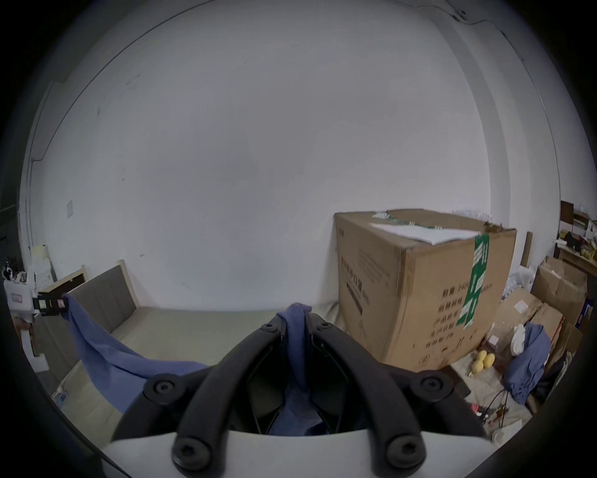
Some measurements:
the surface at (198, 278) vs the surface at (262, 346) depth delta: 87 cm
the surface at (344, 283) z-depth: 80 cm
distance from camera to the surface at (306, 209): 87 cm
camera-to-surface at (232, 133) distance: 77 cm
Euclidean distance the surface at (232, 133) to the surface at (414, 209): 107 cm
